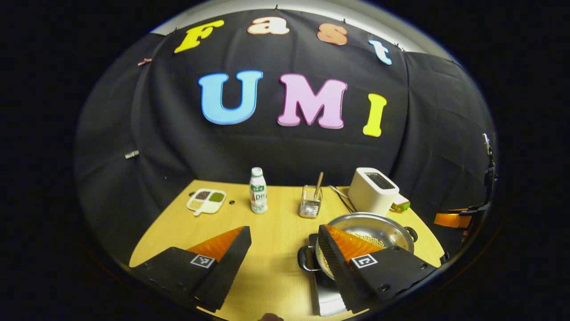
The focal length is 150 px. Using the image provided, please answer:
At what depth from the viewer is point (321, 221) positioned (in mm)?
483

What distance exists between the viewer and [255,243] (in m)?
0.38

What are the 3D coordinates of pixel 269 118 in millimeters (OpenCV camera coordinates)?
(-73, -240, 664)

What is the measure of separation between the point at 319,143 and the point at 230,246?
2.341ft

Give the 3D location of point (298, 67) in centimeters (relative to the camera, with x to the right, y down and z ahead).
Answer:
(7.1, -54.3, 57.4)

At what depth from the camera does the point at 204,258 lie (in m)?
0.07

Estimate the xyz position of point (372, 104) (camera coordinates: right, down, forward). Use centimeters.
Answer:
(52.6, -39.3, 66.4)

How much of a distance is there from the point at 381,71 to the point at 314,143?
0.73m

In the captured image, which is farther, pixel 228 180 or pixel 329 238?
pixel 228 180

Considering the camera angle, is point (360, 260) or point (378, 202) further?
point (378, 202)

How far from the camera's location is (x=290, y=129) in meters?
0.70

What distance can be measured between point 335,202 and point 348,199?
71 mm

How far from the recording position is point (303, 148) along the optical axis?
29.05 inches

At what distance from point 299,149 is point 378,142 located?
1.782ft

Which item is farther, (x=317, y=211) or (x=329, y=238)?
(x=317, y=211)

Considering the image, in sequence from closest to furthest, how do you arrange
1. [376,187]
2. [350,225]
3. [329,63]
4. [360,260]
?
[360,260]
[350,225]
[376,187]
[329,63]

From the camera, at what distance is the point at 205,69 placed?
0.51 meters

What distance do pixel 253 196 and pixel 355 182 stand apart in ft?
1.44

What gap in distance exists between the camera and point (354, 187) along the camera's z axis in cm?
58.0

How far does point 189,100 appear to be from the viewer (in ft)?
1.83

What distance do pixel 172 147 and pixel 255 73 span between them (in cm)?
63.4

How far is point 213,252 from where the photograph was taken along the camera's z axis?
0.267 feet

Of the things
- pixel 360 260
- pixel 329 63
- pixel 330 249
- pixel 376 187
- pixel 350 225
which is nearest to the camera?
pixel 360 260
